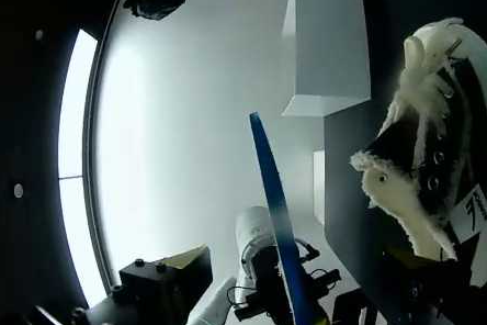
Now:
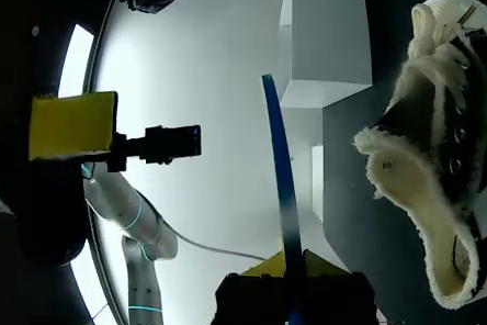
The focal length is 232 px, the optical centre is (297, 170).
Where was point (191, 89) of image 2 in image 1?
[195, 96]
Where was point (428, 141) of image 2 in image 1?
[410, 164]
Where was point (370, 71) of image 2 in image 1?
[368, 85]
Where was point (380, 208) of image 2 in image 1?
[376, 212]
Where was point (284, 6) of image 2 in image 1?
[287, 17]
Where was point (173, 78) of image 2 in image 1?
[177, 84]
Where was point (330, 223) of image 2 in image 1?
[331, 224]
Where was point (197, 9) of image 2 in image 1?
[201, 16]
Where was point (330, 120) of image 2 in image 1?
[331, 128]
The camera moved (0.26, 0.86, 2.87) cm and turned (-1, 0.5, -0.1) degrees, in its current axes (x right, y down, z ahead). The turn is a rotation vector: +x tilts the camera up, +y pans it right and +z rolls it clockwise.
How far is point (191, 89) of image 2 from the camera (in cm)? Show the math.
Same point in image 1: (195, 96)
Lens distortion: too large to triangulate
Estimated depth ≈ 139.2 cm
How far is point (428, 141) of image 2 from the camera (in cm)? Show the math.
Same point in image 1: (410, 164)
Lens distortion: too large to triangulate
Estimated depth ≈ 10.2 cm
